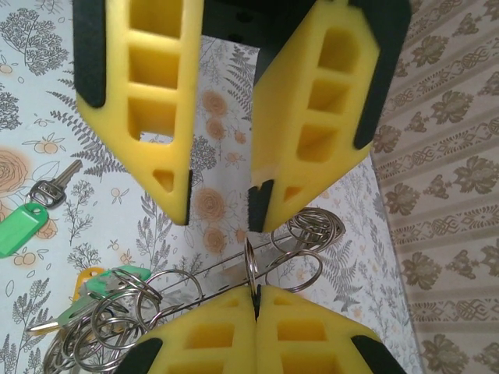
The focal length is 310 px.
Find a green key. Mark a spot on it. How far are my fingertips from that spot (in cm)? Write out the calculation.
Where the fingertips would meet: pixel (255, 302), depth ≈ 9.3 cm
Green key: pixel (25, 221), depth ≈ 23.8 cm
Ahead = object depth - fingertip depth = 23.8 - 9.3 = 14.5 cm
Right of the fingertips ≈ -18.0 cm
Down from the fingertips ≈ -0.8 cm
Straight-line distance = √(ahead² + right² + down²) = √(14.5² + (-18.0)² + (-0.8)²) = 23.1 cm
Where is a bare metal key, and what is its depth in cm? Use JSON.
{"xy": [47, 192], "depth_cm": 25.7}
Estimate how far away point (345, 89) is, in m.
0.080
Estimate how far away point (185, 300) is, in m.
0.295
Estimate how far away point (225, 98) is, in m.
0.433
